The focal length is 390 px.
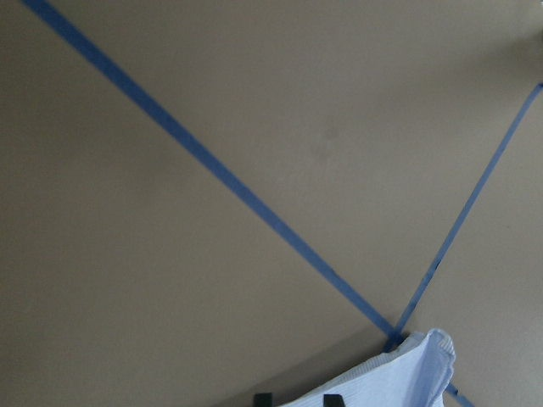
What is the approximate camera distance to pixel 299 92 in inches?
11.40

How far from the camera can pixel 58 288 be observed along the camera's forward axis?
0.220m

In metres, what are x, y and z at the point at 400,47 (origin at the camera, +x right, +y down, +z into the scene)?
(0.110, -0.136, 0.337)

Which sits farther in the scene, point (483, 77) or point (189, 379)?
point (483, 77)

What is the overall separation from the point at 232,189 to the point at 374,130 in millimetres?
136

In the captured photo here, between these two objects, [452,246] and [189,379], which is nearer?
[189,379]

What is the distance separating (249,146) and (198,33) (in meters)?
0.078

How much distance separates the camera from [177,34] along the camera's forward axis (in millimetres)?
245

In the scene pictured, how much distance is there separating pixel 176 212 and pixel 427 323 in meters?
0.264

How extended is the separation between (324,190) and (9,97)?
0.671ft

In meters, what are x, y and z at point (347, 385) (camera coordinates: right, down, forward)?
(0.062, 0.147, 0.323)

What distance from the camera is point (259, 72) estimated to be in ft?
0.897

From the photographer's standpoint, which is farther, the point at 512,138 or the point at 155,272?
the point at 512,138

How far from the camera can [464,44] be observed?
381 millimetres

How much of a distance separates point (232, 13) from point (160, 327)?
0.209 meters

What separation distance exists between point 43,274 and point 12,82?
103 millimetres

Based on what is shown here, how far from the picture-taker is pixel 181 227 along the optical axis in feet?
0.828

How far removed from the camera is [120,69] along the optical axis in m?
0.230

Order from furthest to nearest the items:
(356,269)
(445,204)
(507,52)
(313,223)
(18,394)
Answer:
(507,52)
(445,204)
(356,269)
(313,223)
(18,394)

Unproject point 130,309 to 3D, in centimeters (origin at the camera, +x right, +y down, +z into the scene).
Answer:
(-8.6, 6.3, 23.9)

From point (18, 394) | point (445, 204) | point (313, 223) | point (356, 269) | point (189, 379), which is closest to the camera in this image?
point (18, 394)

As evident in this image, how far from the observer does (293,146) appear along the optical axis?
0.286 metres

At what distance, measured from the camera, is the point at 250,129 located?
27.2 centimetres
